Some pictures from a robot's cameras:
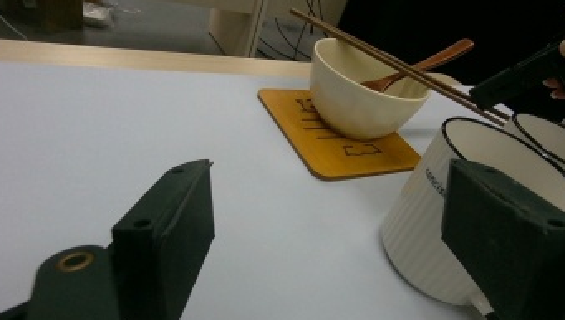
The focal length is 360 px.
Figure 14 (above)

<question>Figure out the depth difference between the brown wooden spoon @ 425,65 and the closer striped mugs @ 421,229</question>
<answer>15.1 cm</answer>
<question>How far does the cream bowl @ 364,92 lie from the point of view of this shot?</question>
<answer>29.7 cm</answer>
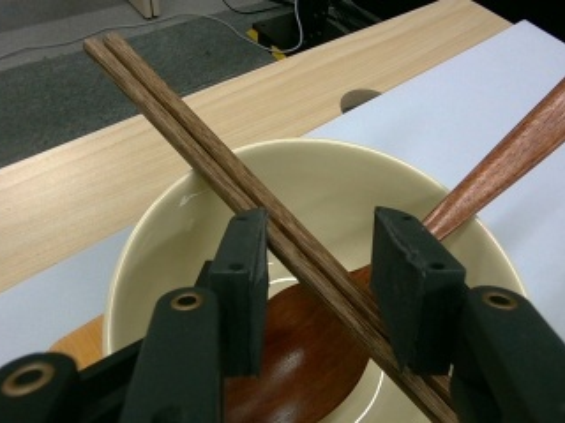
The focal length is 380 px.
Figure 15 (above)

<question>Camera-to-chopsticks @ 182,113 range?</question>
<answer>11.5 cm</answer>
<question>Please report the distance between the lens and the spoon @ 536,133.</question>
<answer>12.5 cm</answer>
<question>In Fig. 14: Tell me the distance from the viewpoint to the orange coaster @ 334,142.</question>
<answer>34.1 cm</answer>
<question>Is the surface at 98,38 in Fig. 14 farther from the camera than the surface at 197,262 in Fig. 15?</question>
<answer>yes</answer>
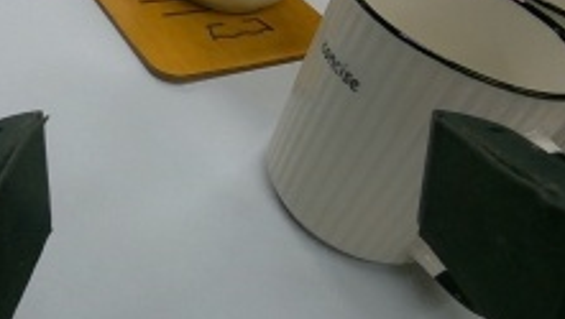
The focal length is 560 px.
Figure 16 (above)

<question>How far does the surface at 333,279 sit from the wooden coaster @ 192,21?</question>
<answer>16.7 cm</answer>
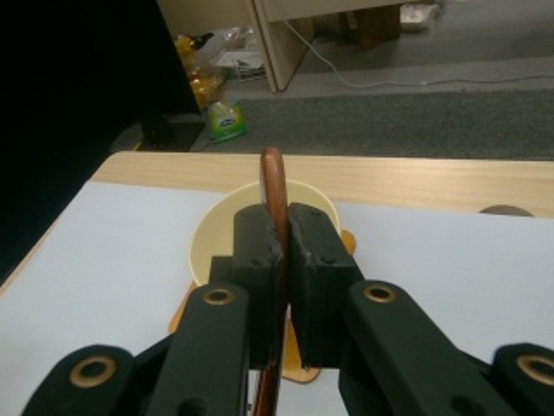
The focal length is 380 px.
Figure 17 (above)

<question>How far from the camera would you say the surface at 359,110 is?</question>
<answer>154.1 cm</answer>
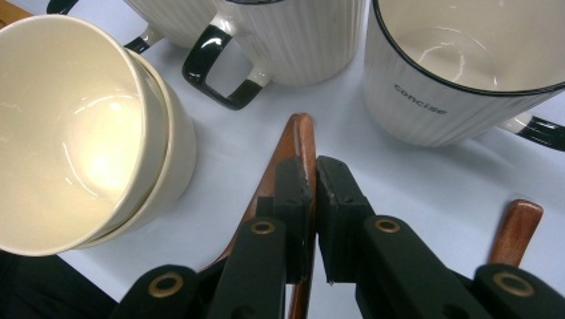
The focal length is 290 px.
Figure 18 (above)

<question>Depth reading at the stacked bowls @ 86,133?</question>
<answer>19.3 cm</answer>
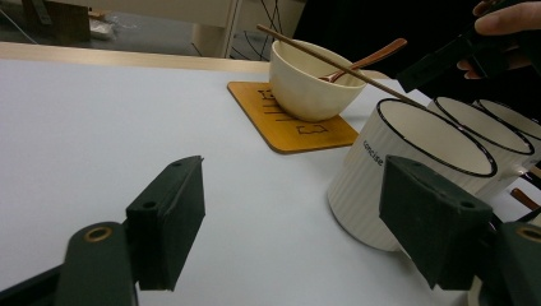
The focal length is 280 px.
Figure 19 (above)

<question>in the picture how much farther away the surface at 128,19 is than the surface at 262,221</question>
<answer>188.4 cm</answer>
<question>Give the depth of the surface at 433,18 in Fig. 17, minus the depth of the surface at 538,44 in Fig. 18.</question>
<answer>172.2 cm</answer>
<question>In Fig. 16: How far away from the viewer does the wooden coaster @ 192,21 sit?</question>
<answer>30.9 cm</answer>
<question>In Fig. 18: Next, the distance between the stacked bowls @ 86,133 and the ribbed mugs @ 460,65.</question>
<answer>25.0 cm</answer>
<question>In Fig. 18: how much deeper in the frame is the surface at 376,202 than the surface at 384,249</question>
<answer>12.6 cm</answer>
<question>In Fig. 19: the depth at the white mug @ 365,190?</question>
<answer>20.3 cm</answer>
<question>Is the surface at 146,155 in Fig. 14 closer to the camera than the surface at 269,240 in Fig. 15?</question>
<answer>no</answer>
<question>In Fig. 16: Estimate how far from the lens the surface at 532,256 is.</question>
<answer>8.1 cm</answer>
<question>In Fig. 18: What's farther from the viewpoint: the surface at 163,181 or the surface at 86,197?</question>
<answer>the surface at 86,197</answer>
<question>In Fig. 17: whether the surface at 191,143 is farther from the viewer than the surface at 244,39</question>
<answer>no</answer>
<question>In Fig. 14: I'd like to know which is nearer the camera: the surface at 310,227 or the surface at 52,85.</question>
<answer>the surface at 310,227</answer>
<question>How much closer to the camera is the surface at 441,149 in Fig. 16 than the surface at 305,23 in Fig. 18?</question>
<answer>3.3 cm</answer>
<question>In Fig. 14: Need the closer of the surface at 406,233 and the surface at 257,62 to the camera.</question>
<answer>the surface at 406,233</answer>
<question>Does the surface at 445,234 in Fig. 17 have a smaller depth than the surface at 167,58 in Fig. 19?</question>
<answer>yes</answer>
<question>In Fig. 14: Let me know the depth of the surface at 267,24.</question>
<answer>248.6 cm</answer>
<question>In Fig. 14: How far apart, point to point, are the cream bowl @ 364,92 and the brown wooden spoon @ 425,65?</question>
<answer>11.6 cm</answer>
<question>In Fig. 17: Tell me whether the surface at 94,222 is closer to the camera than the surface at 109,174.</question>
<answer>yes</answer>
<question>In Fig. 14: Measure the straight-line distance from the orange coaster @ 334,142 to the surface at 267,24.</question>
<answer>234.3 cm</answer>
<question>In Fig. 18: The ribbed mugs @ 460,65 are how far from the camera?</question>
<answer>18.5 cm</answer>
